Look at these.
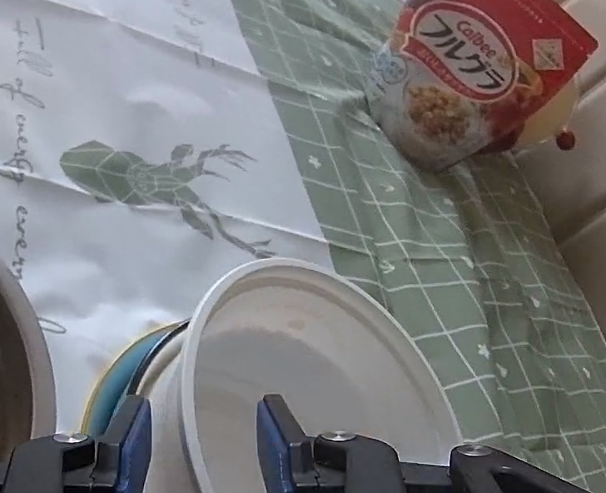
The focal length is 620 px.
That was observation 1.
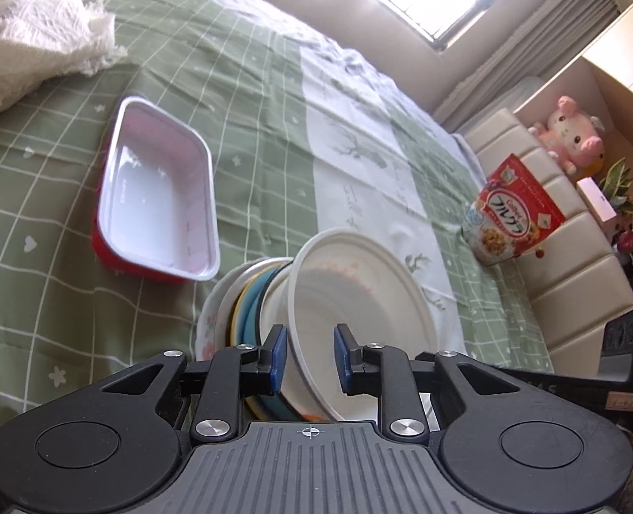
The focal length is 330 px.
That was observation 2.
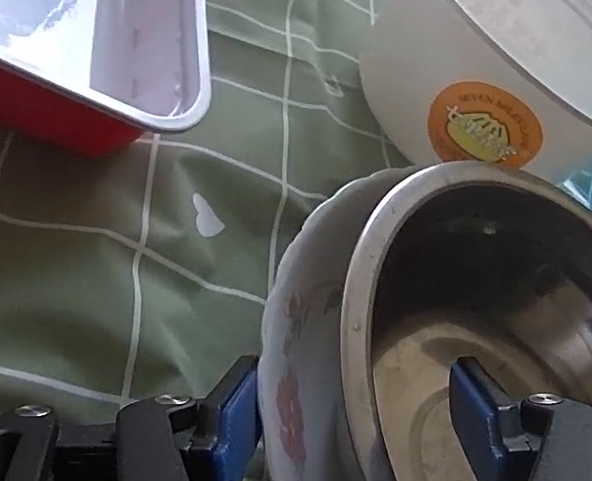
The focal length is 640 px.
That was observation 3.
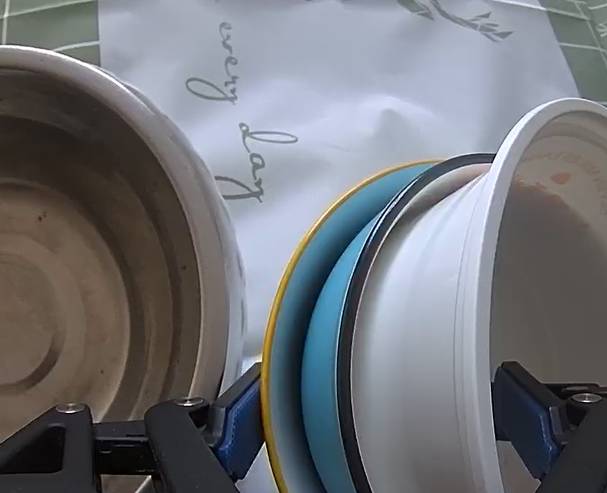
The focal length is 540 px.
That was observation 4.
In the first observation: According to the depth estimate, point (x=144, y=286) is 338 mm from the camera.
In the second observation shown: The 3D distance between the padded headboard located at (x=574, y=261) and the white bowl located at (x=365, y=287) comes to 971 mm.
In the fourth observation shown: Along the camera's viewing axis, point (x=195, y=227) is 169 mm out.
